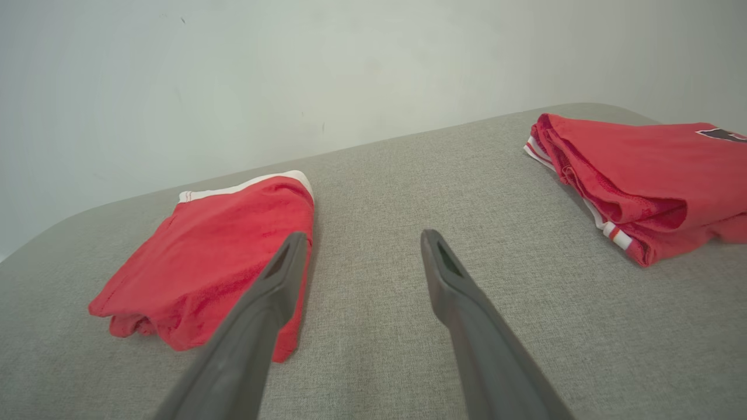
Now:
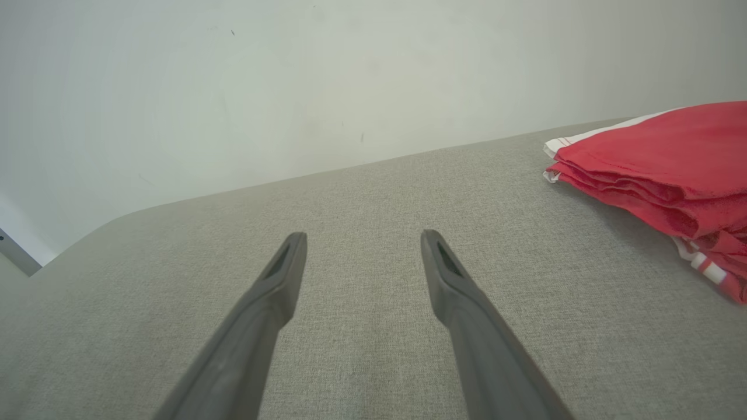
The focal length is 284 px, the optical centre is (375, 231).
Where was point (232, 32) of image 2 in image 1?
[182, 21]
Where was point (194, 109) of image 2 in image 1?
[146, 101]
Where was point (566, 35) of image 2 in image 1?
[514, 25]
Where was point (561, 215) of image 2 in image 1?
[496, 194]
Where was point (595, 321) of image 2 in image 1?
[515, 287]
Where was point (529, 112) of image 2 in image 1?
[483, 100]
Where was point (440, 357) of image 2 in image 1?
[377, 327]
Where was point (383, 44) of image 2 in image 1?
[338, 33]
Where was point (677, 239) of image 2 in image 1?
[593, 211]
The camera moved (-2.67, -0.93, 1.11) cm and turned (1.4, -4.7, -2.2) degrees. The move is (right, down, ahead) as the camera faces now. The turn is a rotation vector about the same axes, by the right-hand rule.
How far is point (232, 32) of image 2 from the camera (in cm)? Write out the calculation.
Same point in image 1: (182, 21)
Lens distortion: too large to triangulate
Estimated depth ≈ 52.8 cm
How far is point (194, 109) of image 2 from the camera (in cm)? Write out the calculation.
Same point in image 1: (146, 101)
Lens distortion: too large to triangulate
Estimated depth ≈ 61.7 cm
